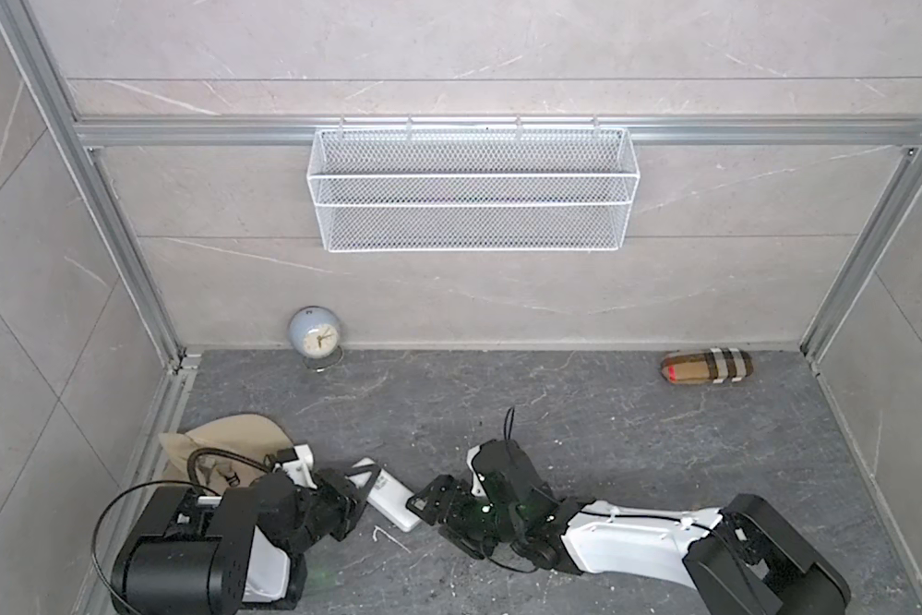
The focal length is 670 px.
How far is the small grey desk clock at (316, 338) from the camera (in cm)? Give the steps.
Physical size: about 12.5 cm
Edges: (304, 304), (327, 371)
Size in the image = sqrt((327 - 304)^2 + (371 - 304)^2) = 71 px
Distance from the camera = focal length * physical size / size in the image = 670 * 12.5 / 71 = 118.0 cm
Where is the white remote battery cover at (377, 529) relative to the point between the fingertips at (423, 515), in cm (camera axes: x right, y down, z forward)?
-7.2, 3.0, 5.7
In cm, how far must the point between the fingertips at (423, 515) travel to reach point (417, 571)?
8.3
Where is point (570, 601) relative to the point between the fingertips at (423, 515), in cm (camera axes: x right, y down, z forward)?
20.4, 11.7, -0.9
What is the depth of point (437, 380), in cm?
118.7
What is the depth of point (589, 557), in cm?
69.0
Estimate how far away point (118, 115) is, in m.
0.925
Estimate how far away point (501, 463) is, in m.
0.740
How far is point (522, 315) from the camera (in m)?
1.208
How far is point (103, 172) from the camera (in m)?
0.993
